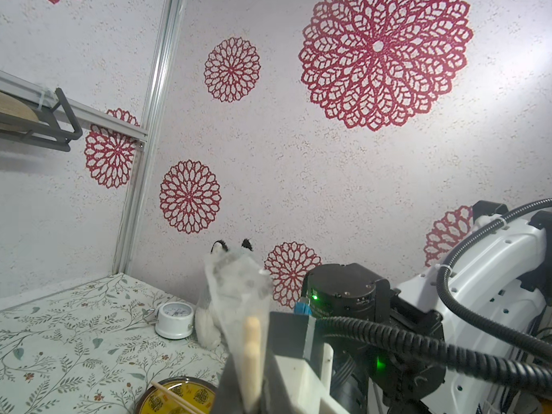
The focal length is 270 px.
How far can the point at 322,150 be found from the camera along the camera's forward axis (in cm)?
72.1

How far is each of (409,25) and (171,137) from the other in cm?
68.7

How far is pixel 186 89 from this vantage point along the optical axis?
808 millimetres

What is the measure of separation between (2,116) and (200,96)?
49.7 cm

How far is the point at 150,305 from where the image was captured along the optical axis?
64.7 cm

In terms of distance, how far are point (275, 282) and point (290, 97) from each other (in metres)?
0.477

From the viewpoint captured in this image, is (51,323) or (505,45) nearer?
(51,323)

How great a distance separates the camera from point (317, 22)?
71.6cm

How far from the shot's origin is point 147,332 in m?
0.550

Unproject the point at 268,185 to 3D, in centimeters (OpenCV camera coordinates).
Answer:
(-2.4, -5.5, 75.7)

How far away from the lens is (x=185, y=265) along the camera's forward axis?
0.815 m

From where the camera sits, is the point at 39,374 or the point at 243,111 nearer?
the point at 39,374

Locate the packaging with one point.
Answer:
[236,283]

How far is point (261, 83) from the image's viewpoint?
2.479 feet

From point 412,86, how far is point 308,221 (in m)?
0.389

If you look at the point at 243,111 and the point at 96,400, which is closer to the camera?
the point at 96,400

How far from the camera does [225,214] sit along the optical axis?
78.9 cm

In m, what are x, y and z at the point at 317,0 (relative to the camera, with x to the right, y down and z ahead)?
(0.105, -0.497, 0.714)
